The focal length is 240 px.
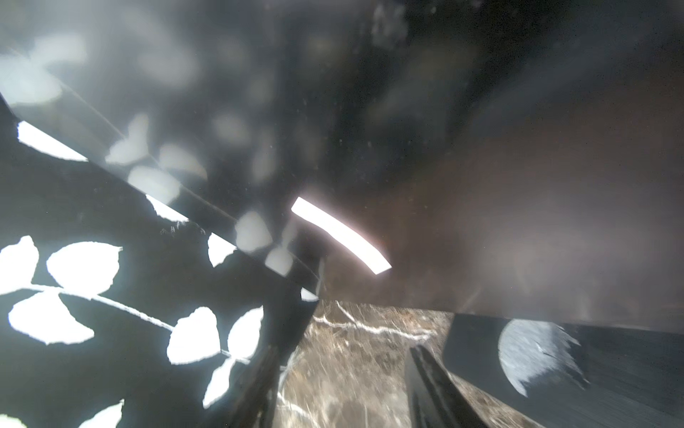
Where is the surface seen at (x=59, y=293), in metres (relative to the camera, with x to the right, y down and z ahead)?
(-0.415, 0.103, 0.355)

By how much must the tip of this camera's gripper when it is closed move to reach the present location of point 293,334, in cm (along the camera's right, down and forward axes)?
(-11.2, 21.4, 49.5)

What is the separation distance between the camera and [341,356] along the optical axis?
469mm

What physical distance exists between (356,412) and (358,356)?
77mm

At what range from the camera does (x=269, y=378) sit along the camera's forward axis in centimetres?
8.4

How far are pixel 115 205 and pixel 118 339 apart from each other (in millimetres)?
207

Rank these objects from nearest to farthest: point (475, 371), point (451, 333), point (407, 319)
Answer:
point (475, 371), point (451, 333), point (407, 319)

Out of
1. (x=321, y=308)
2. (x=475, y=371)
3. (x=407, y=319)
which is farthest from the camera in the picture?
(x=321, y=308)

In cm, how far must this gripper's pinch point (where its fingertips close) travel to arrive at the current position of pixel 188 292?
47.4

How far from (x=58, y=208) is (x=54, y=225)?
0.024 meters

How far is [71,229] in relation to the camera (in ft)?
1.179

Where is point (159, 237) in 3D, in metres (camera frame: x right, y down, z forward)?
(-0.323, 0.031, 0.431)

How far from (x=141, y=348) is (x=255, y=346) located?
0.693 feet

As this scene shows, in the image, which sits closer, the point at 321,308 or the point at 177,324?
the point at 177,324

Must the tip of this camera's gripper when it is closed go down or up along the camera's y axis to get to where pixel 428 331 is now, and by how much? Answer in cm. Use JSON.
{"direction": "down", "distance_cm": 12.0}

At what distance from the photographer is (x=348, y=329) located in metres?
0.493

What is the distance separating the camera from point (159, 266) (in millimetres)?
431

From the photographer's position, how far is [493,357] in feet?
1.018

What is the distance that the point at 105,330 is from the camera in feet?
1.277

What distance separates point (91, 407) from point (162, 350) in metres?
0.109

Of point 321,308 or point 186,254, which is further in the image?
point 321,308

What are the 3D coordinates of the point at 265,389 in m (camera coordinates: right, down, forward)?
(-0.024, 0.053, 0.080)

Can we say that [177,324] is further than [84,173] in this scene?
Yes

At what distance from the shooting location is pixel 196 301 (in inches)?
18.54

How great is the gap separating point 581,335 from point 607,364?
0.095ft

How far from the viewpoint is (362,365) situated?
431 mm

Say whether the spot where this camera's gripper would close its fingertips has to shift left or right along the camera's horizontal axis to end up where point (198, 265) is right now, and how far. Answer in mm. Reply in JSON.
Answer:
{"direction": "left", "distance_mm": 277}
